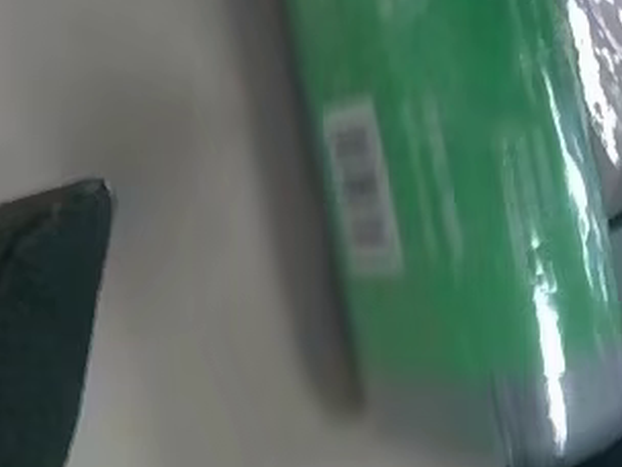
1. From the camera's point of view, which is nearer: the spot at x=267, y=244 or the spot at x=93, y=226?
spot at x=93, y=226
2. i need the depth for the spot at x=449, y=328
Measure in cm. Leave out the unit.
13.1
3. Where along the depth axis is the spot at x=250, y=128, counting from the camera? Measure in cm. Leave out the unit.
14.1
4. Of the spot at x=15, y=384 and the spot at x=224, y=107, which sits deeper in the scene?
spot at x=224, y=107
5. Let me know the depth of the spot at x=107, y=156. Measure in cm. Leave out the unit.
12.0
